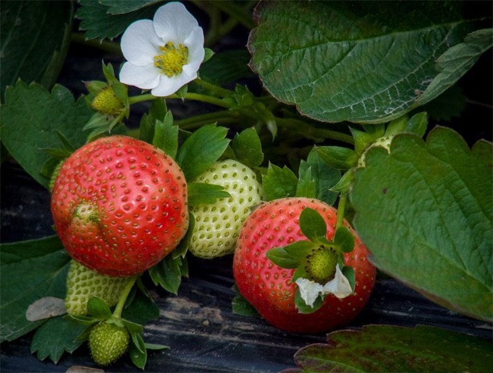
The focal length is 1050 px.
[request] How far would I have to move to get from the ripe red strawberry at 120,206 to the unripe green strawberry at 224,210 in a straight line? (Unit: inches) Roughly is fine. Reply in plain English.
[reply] 1 inch
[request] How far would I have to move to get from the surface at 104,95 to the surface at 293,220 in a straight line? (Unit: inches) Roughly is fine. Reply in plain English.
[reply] 2 inches
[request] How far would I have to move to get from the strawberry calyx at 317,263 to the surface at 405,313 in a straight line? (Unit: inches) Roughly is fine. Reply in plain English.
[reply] 2 inches
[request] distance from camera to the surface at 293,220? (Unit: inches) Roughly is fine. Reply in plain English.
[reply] That's 10 inches.
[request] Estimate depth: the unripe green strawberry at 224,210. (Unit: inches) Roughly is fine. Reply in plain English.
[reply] 11 inches.
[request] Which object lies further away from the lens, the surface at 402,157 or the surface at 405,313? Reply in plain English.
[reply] The surface at 405,313 is further.
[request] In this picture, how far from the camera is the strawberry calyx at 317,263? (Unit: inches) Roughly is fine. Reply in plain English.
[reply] I'd estimate 10 inches.
